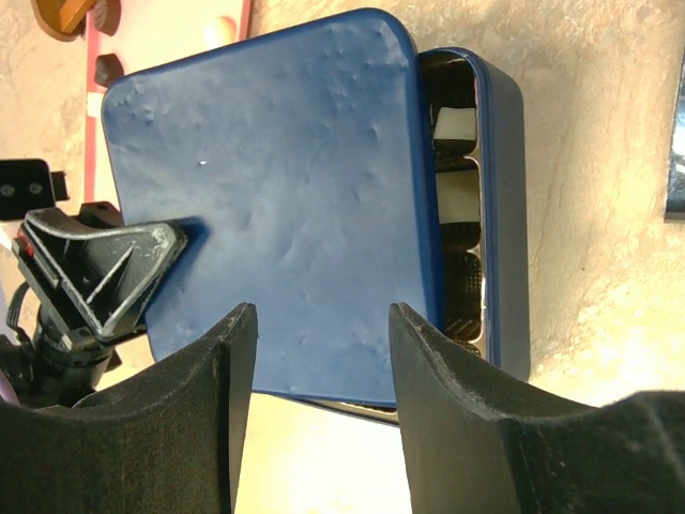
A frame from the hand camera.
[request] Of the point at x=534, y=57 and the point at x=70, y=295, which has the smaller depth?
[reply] the point at x=534, y=57
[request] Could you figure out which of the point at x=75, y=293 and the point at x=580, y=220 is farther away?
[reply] the point at x=75, y=293
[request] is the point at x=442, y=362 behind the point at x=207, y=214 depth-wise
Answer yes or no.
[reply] no
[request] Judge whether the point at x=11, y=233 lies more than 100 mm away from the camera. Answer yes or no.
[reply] yes
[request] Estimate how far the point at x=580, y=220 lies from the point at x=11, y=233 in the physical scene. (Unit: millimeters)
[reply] 351 mm
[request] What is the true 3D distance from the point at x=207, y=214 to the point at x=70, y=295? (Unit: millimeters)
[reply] 109 mm
